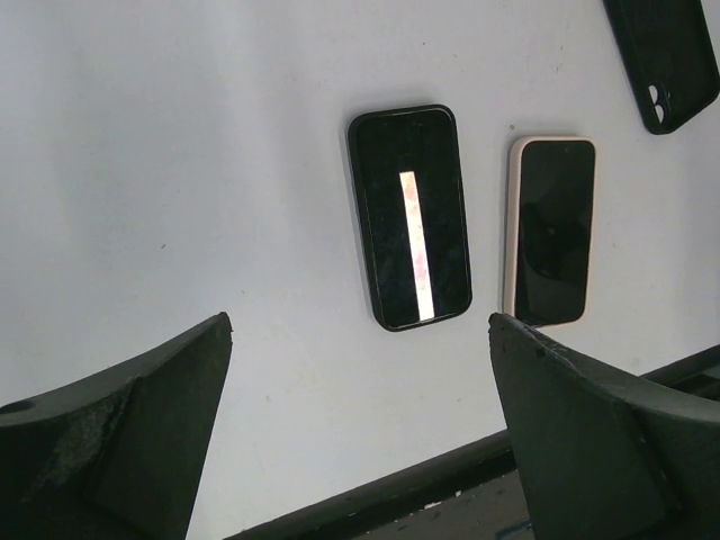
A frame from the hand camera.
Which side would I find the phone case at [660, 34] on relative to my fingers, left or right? Right.
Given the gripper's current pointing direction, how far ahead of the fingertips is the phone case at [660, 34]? About 281mm.
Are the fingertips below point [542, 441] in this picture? No.
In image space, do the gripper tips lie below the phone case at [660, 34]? Yes.
